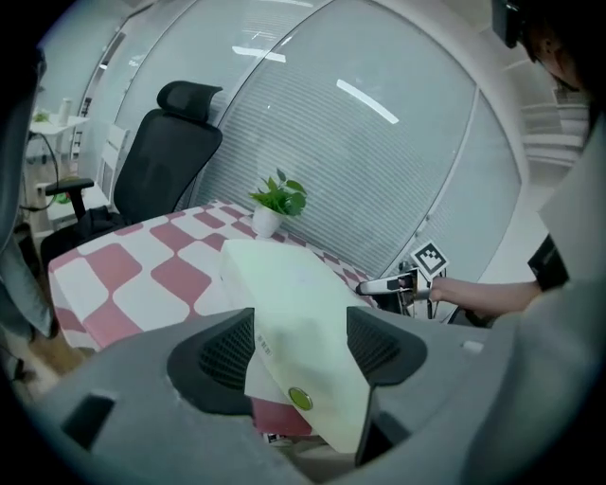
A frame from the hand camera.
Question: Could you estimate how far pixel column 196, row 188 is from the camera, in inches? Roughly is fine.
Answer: 23

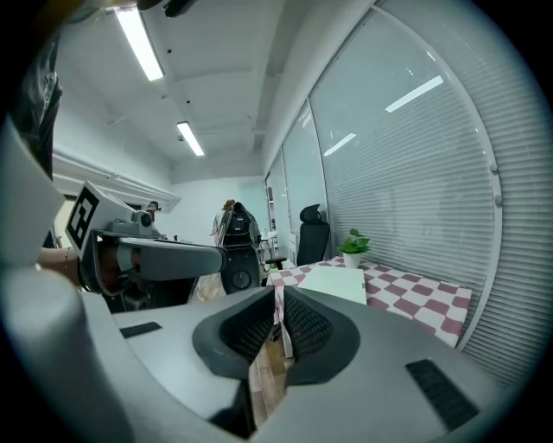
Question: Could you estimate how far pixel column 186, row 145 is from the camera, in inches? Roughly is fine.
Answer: 116

